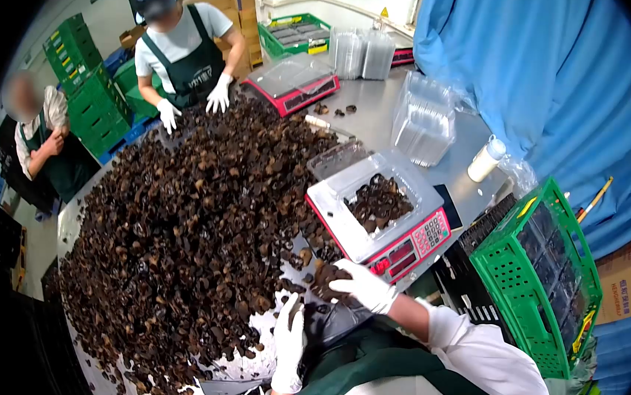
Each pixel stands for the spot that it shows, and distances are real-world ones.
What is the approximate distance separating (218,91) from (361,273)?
0.930 m

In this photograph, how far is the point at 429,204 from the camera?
1.749 feet

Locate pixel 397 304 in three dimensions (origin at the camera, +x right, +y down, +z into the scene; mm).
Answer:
(145, 192, 357)

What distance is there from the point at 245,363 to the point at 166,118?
959mm

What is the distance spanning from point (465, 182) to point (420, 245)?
358mm

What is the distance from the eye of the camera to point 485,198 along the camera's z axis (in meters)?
0.670

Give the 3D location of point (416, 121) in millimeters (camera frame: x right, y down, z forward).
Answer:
(300, -232, 611)

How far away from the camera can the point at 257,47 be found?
2286mm

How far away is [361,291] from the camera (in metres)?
0.377

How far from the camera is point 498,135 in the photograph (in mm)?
841

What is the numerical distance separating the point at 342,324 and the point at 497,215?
67.1cm

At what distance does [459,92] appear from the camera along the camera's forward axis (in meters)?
0.871

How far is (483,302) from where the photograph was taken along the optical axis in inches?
21.47

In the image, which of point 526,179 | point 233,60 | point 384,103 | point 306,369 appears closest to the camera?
point 306,369

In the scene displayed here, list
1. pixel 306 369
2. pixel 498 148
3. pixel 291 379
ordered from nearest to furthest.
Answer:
1. pixel 291 379
2. pixel 306 369
3. pixel 498 148

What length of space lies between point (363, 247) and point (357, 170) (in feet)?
0.611

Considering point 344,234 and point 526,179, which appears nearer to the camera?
point 344,234

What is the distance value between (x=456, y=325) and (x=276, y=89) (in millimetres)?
865

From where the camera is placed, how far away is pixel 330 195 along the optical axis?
54.0 centimetres

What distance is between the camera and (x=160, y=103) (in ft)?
2.554

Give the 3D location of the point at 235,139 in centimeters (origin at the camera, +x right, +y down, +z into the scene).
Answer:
(-26.9, -19.3, 71.8)

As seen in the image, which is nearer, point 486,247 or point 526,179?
point 486,247

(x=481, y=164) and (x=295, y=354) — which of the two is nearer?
(x=295, y=354)
